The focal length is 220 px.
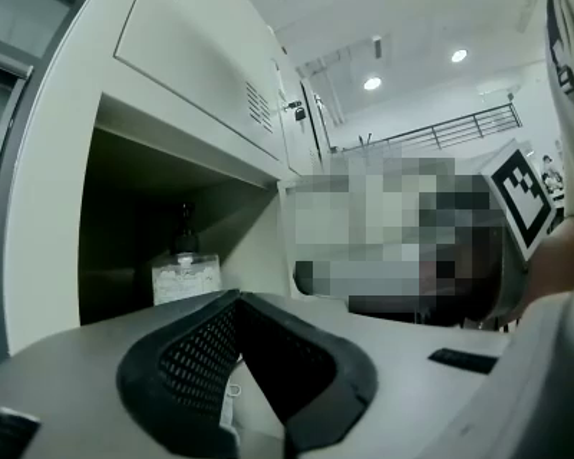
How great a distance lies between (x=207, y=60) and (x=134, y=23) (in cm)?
9.1

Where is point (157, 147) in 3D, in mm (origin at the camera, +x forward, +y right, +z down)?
(136, -98, -61)

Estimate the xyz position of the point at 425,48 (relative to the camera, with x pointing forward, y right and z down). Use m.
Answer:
(3.499, 3.337, -3.733)

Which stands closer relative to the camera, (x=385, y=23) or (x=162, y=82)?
(x=162, y=82)

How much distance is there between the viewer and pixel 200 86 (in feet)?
0.51

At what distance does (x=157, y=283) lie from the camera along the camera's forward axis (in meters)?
0.19

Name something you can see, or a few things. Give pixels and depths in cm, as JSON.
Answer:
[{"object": "bottle", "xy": [185, 270], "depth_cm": 18.8}]

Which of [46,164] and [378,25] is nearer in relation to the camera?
[46,164]

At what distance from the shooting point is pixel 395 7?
1.04 metres

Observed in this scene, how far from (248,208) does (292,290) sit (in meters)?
0.14

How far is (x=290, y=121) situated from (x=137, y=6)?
0.34 meters

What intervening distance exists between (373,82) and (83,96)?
642.2cm

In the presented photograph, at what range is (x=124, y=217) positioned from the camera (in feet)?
1.40

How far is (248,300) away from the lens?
104 mm

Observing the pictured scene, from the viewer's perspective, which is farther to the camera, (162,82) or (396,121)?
(396,121)

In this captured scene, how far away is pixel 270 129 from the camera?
29.5 cm

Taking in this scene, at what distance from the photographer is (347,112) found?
19.937ft

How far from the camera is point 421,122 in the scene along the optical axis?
5300 millimetres
